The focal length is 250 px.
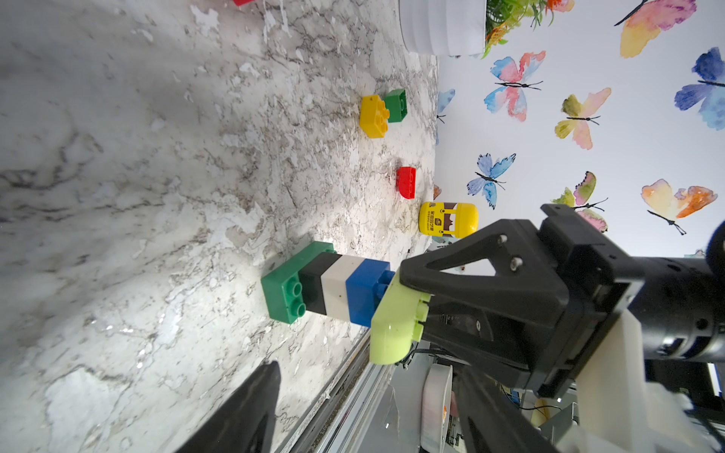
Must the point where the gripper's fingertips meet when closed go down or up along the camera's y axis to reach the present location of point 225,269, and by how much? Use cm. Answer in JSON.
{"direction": "up", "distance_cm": 2.9}

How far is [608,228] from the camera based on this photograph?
0.616 m

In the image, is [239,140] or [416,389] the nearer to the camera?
[239,140]

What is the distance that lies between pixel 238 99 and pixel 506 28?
0.384 metres

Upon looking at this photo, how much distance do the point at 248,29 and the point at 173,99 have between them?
66 millimetres

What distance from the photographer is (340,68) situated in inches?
9.38

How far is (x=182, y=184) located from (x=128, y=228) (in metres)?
0.029

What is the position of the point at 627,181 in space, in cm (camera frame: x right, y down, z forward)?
(59.9, -10.6, 58.2)

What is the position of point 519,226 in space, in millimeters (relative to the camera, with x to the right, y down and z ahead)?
(94, -3, 156)

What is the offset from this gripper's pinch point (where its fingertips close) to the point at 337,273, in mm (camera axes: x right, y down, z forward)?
(-20, -23, 79)

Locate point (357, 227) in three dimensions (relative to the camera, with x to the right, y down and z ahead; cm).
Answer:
(-1.0, -0.3, 29.7)

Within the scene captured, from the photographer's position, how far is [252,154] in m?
0.158

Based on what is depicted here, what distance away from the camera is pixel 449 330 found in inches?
5.74

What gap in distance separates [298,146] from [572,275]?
0.188 m

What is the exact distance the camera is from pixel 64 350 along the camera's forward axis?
9.2 cm

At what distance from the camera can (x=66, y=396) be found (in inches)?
3.67

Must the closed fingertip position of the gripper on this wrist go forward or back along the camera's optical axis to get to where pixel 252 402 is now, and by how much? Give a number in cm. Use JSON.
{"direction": "back", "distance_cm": 2.0}

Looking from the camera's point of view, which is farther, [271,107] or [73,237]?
[271,107]

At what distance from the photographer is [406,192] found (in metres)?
0.406

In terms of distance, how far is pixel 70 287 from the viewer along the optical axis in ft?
0.302

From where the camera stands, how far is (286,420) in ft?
0.690

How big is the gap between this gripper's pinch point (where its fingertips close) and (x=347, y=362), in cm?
23.6

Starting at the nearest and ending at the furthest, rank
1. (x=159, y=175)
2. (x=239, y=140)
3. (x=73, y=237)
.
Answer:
(x=73, y=237) < (x=159, y=175) < (x=239, y=140)

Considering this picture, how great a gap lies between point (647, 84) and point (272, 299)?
0.818 metres

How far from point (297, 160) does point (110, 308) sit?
0.434 ft

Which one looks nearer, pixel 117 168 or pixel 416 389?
pixel 117 168

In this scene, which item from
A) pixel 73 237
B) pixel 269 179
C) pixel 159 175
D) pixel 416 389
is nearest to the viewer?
pixel 73 237
